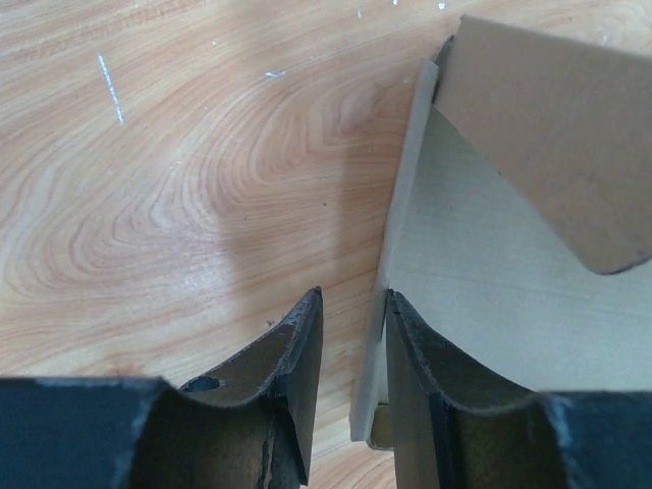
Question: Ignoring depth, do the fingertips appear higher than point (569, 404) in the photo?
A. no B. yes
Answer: B

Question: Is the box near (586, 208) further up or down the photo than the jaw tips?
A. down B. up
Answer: B

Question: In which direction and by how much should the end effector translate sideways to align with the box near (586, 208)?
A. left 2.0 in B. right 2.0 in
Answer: B

